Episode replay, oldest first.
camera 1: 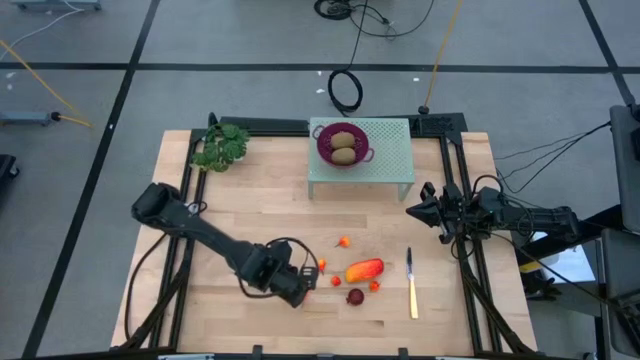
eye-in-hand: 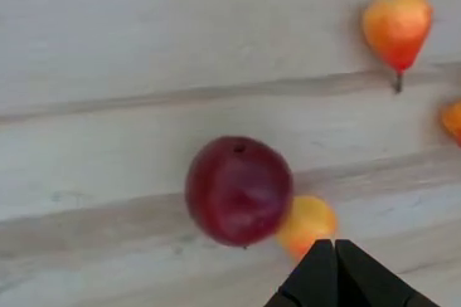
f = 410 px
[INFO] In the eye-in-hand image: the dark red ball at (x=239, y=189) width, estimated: 4cm.
